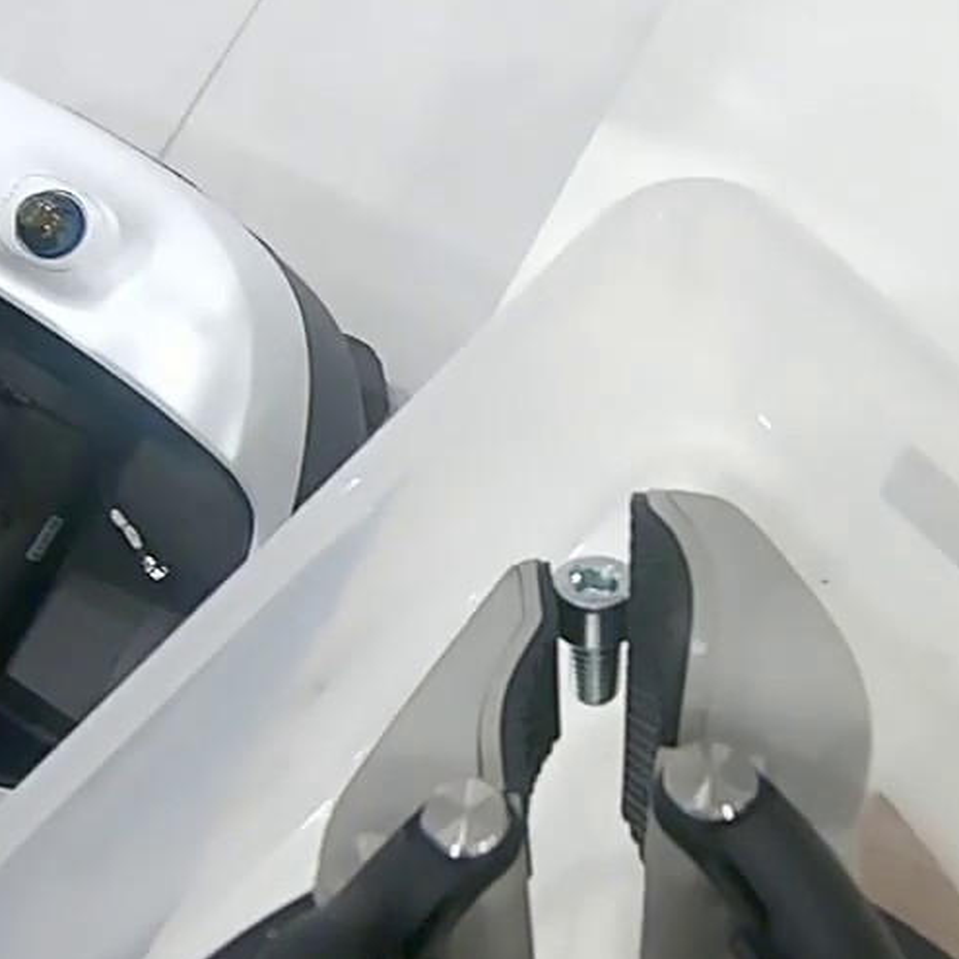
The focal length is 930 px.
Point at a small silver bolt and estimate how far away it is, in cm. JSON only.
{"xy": [595, 647], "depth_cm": 11.5}
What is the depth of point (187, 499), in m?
0.707
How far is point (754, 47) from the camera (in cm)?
24.8
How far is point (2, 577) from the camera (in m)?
0.721
